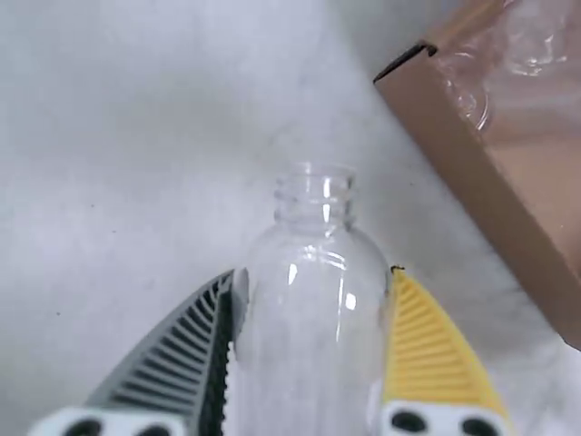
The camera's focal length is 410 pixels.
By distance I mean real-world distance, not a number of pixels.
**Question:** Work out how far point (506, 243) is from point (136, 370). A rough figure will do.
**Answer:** ~0.14 m

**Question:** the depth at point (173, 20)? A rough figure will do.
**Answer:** ~0.16 m

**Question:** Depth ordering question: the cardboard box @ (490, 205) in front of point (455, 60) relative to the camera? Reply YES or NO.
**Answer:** YES

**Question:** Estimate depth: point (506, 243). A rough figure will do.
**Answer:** ~0.16 m

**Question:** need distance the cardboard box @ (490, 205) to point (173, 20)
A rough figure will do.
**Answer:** ~0.14 m

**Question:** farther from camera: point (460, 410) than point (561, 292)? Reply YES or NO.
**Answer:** NO

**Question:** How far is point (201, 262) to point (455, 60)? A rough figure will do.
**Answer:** ~0.13 m

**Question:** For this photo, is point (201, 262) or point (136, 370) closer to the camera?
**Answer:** point (136, 370)

